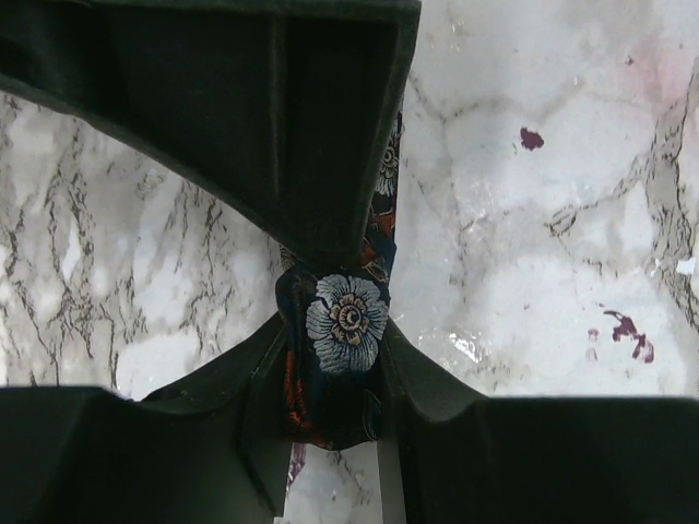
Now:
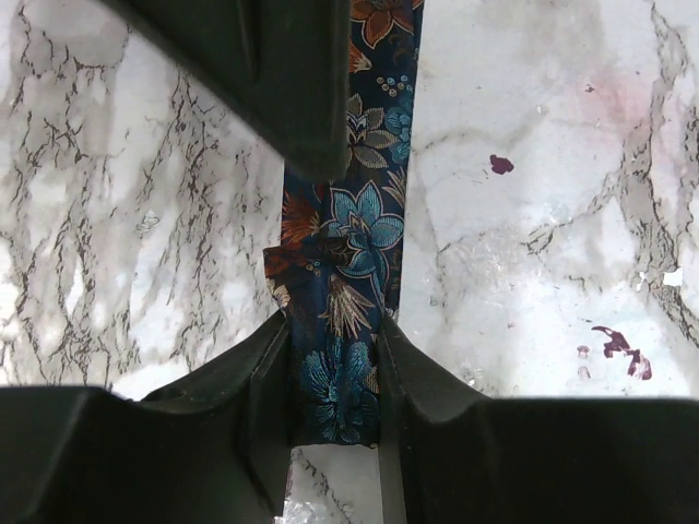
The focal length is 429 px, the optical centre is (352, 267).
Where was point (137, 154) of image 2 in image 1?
hidden
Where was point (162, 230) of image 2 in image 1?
[166, 192]
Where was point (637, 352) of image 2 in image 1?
[643, 336]
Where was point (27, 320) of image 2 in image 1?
[20, 284]
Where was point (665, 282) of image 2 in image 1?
[678, 270]
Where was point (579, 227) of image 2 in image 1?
[602, 210]
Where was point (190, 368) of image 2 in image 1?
[201, 342]
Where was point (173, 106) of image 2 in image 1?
hidden
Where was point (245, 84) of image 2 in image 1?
moved
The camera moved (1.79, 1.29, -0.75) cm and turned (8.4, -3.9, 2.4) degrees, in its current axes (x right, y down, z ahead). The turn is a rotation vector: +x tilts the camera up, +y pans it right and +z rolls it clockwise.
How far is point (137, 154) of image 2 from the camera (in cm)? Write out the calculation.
In image 1: hidden, so can't triangulate
Depth by eye ≈ 17.4 cm
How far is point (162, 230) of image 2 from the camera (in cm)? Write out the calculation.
In image 1: (166, 192)
Lens distortion: small
Corrected for the turn = (166, 192) rotated by (-8.4, 3.9, -2.4) degrees = (200, 264)
Parallax in x = 200 - 162 = 38 px
Pixels from centre = 200 - 352 = -152 px
Depth = (focal length * move right - pixels from centre * move ahead) / parallax = (429 * 1.79 - (-152) * (-0.75)) / 38 = (767.91 - 114) / 38 = 653.91 / 38 = 17.2 cm
